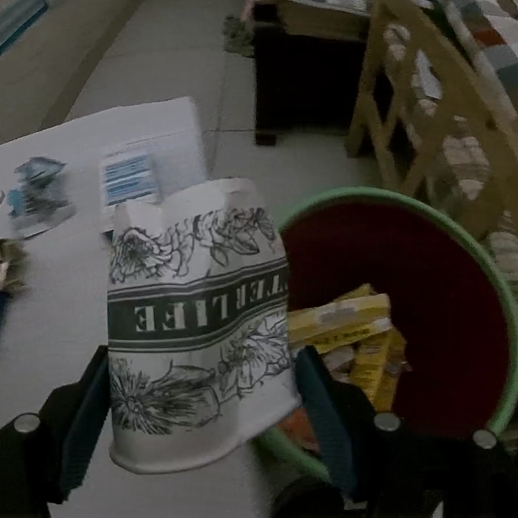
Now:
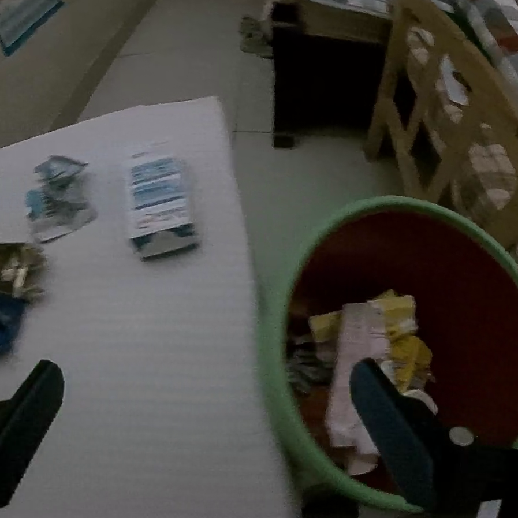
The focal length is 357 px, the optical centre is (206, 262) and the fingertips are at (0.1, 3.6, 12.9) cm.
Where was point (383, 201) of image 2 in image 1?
[348, 191]
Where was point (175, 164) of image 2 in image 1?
[146, 162]
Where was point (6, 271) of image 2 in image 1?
out of view
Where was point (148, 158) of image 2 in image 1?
[122, 157]
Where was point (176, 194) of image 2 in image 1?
[146, 190]
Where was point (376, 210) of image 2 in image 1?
[340, 200]
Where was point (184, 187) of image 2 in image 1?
[155, 183]
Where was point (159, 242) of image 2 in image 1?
[130, 235]
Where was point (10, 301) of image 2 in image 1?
out of view
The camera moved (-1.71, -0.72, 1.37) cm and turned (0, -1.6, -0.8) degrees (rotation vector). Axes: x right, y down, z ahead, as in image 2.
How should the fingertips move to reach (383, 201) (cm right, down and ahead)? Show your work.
In image 1: (348, 191)
Lens distortion: too large to triangulate
Depth by eye ≈ 25.7 cm
Right of the camera ≈ 14.1 cm
Down from the camera ≈ -4.9 cm
Offset = (right, down, depth) − fingertips = (14.1, -4.9, 25.7) − (0.1, 3.6, 12.9) = (14.0, -8.5, 12.8) cm
Between the fingers? no
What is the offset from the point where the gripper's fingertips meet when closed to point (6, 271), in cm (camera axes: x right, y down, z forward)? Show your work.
In image 1: out of view, so can't triangulate
Depth by eye ≈ 28.6 cm
Right of the camera ≈ -18.2 cm
Down from the camera ≈ 0.8 cm
Offset = (right, down, depth) − fingertips = (-18.2, 0.8, 28.6) − (0.1, 3.6, 12.9) = (-18.3, -2.8, 15.7) cm
Between the fingers? no
